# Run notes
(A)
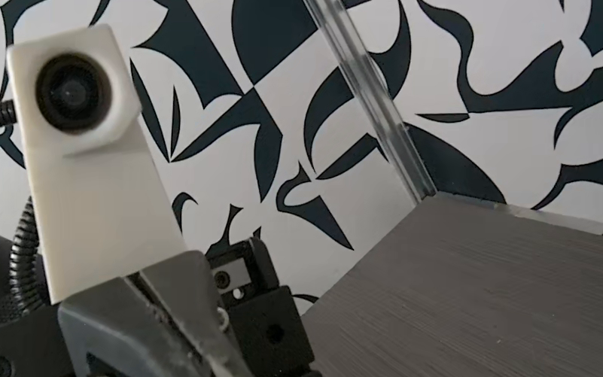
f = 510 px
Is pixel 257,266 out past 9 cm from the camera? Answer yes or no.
yes
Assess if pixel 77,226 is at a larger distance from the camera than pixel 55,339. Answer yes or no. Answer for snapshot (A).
yes
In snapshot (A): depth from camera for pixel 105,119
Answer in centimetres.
Around 14.4 cm.
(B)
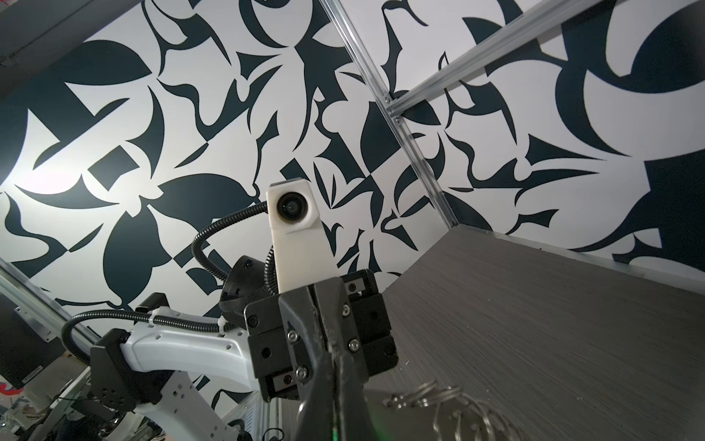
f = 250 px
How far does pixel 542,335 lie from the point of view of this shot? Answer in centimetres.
41.4 cm or so.
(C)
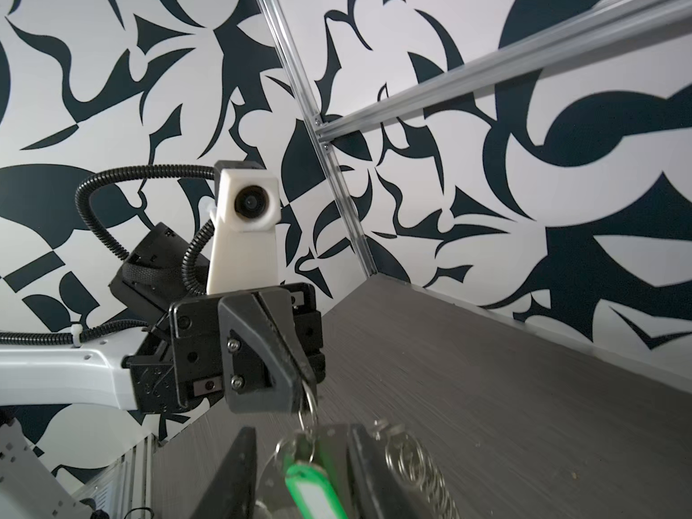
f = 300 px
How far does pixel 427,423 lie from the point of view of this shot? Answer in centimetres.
Estimated at 49.1 cm.
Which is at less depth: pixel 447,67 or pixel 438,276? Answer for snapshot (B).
Pixel 447,67, it seems.
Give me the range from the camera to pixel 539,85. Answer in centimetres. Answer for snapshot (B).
It's roughly 39.0 cm from the lens.
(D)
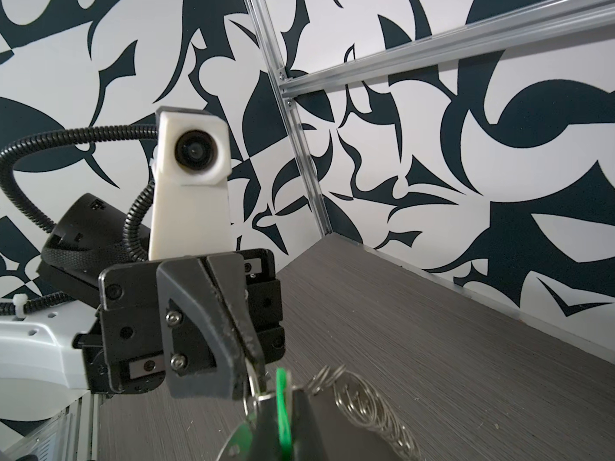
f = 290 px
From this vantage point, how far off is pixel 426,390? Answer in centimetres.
That's 45.4 cm.
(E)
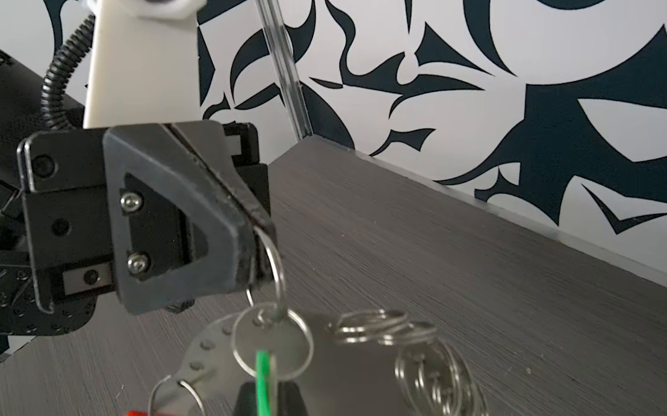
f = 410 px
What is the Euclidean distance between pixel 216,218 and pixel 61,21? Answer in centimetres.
66.0 cm or so.
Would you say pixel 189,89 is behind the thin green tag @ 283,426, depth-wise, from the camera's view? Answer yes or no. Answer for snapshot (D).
yes
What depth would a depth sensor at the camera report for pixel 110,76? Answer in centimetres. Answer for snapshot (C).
Its depth is about 53.7 cm.
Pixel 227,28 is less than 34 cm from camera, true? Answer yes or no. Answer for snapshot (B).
no
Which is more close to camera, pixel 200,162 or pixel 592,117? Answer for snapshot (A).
The nearer one is pixel 592,117.
